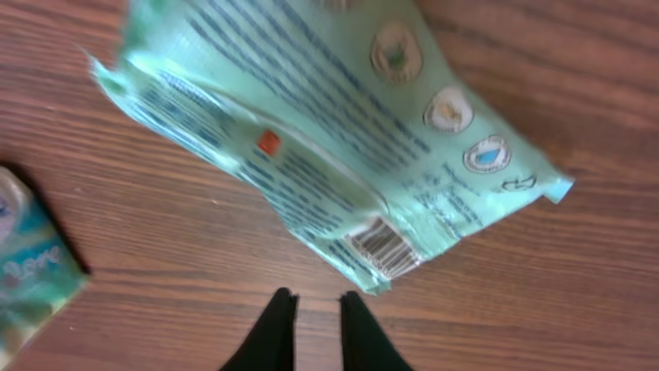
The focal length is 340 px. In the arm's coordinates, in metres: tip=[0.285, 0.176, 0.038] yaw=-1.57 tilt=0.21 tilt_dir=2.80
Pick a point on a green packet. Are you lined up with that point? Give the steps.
Green packet: at (42, 276)
Where the gripper would land: (334, 205)
Gap right in the image ≈ -0.128 m
Gap up in the image ≈ -0.034 m
Image right, in the arm's axes = (cos(yaw), sin(yaw)) = (cos(-1.57), sin(-1.57)) = (0.001, -1.000)
Image up, in the arm's axes = (-sin(yaw), cos(yaw)) = (1.000, 0.001)
Move = gap right × image right + gap up × image up = -0.128 × (0.001, -1.000) + (-0.034) × (1.000, 0.001) = (-0.034, 0.128) m
Target = tip + move = (0.285, 0.176) + (-0.034, 0.128) = (0.251, 0.304) m
Distance to move = √((-0.034)² + 0.128²) = 0.132 m
Lined up (within 0.02 m)? 0.132 ≥ 0.02, so no
